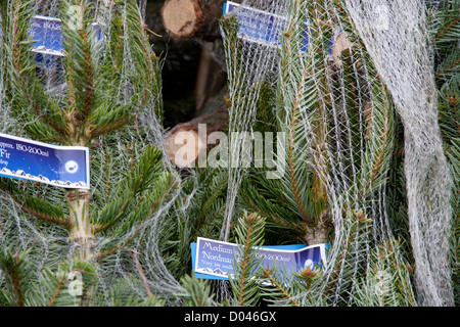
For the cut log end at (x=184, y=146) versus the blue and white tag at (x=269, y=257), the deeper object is the cut log end.
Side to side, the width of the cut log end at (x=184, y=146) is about 6.9 cm.
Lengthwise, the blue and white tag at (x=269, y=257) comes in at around 17.3 cm.
